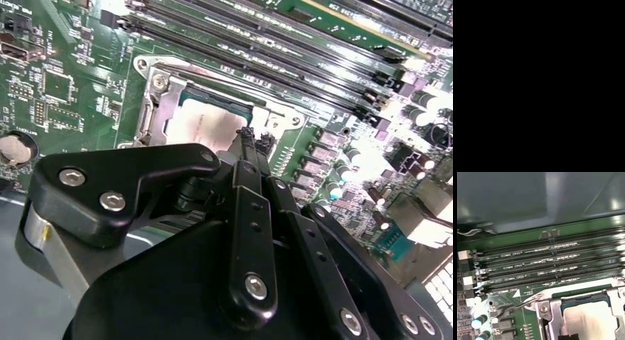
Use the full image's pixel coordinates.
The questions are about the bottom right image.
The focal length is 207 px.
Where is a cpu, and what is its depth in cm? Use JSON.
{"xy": [592, 326], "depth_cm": 17.3}
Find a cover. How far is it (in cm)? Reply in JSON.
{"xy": [556, 316], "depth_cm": 17.2}
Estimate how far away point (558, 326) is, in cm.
17.3
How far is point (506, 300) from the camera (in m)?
0.18
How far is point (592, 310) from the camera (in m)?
0.17
